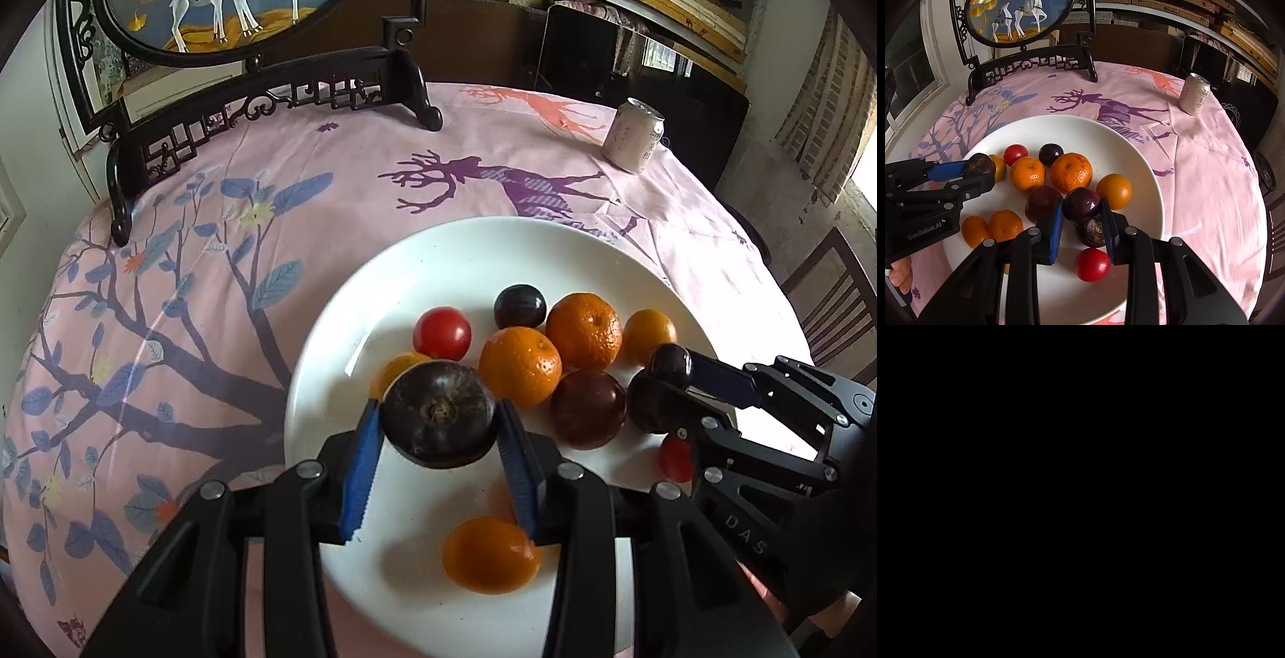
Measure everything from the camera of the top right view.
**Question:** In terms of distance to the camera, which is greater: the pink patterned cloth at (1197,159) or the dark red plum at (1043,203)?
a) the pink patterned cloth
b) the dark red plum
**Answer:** a

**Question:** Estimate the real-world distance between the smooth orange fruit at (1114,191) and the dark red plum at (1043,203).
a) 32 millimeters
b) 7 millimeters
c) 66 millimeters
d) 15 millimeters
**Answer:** c

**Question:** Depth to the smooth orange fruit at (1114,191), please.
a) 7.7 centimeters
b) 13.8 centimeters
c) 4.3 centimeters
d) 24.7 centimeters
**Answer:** b

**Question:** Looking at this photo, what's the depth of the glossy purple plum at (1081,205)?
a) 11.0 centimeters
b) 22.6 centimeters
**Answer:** a

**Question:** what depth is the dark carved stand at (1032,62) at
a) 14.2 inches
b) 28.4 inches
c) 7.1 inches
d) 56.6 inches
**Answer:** a

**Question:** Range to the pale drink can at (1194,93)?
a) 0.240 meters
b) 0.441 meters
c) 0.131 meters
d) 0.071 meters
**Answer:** a

